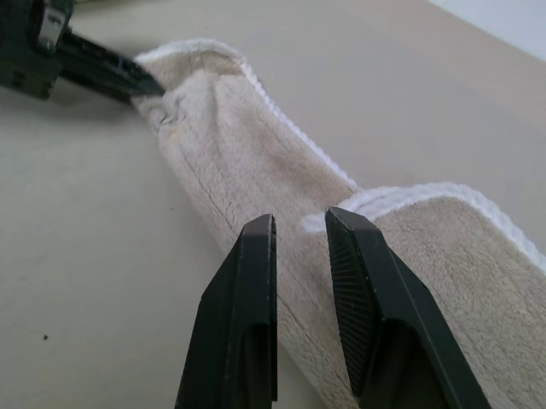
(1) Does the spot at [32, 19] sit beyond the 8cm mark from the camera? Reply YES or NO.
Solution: YES
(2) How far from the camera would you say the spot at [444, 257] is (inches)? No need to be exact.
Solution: Approximately 5in
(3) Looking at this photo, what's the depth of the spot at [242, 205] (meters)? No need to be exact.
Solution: Approximately 0.16m
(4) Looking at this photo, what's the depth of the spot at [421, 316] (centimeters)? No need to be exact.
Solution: Approximately 6cm
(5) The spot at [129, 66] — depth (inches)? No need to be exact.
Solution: Approximately 9in
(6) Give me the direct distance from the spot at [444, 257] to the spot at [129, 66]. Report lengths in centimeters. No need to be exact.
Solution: Approximately 22cm
